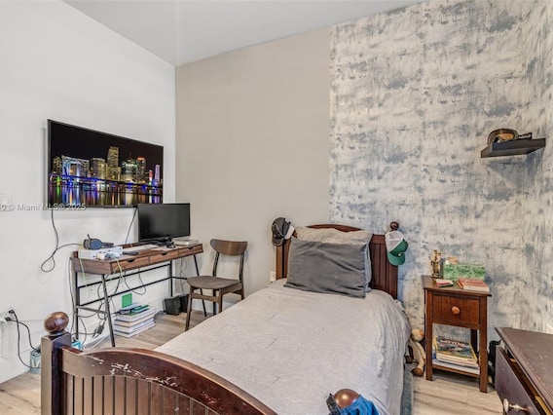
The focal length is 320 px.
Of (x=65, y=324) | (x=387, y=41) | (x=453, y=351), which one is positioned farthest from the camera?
(x=387, y=41)

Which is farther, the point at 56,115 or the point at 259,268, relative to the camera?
the point at 259,268

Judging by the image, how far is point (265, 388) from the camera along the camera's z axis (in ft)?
4.00

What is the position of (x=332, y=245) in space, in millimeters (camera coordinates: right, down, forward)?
(452, 304, 2574)

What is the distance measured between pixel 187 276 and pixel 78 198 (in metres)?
1.55

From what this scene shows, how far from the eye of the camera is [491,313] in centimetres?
248

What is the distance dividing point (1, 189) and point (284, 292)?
7.16ft

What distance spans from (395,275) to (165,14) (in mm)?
3031

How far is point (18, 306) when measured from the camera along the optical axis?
2.34 metres

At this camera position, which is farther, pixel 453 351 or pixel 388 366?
pixel 453 351

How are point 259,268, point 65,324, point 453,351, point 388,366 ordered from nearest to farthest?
1. point 65,324
2. point 388,366
3. point 453,351
4. point 259,268

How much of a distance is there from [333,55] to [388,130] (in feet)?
2.96

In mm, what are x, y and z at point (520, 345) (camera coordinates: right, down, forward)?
(789, 446, 1036)

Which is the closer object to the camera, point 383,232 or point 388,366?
point 388,366

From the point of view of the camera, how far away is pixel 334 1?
8.64ft

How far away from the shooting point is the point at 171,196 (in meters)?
3.81

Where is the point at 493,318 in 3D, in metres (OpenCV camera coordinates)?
(1.67, 0.86, 2.47)

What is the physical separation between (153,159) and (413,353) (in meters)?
3.11

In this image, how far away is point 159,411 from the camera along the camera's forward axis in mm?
932

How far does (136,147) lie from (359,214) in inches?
91.2

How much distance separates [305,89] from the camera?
10.2 ft

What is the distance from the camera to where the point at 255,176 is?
131 inches

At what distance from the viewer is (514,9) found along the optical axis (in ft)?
7.88
